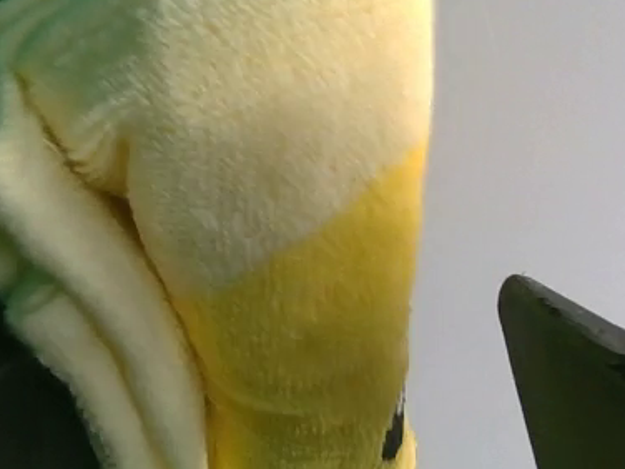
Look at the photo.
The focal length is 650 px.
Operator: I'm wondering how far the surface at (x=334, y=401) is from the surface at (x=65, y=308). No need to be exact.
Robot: 43 millimetres
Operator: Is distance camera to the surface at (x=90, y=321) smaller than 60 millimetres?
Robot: No
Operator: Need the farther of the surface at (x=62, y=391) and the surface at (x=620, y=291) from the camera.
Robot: The surface at (x=620, y=291)
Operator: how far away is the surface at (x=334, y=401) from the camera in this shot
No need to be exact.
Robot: 102 millimetres
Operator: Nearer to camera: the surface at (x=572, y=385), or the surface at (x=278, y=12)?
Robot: The surface at (x=278, y=12)
